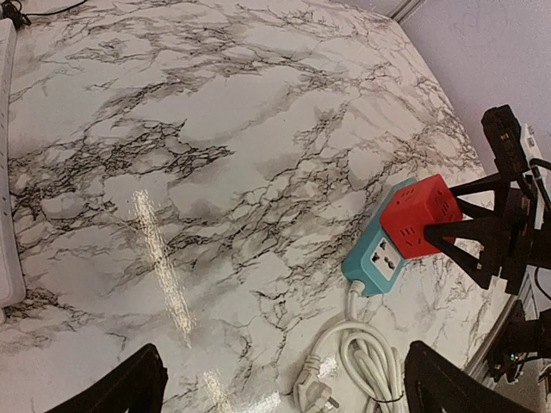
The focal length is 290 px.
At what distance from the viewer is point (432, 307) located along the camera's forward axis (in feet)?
1.10

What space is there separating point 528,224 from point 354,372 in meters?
0.21

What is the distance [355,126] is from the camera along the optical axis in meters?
0.37

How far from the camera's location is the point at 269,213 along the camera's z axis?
274 millimetres

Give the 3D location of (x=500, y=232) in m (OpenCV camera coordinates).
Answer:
(0.169, 0.016, 0.179)

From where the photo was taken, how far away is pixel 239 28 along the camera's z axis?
1.116ft

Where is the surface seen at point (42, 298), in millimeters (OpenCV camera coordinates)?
(-184, 67, 165)

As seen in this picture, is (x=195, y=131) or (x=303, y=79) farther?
(x=303, y=79)

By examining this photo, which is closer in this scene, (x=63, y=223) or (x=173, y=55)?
(x=63, y=223)

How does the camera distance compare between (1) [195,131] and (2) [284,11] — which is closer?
(1) [195,131]

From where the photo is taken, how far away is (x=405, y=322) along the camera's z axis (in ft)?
1.01

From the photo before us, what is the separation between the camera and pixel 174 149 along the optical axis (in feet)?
0.83

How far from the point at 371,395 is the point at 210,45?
442 mm

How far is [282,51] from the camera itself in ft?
1.18

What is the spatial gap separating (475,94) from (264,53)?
50.6 centimetres

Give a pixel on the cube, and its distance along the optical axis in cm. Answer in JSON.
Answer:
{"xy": [418, 216], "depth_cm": 24.9}

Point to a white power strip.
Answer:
(3, 172)

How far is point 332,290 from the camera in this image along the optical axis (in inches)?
10.94

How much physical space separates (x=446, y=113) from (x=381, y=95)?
0.22m
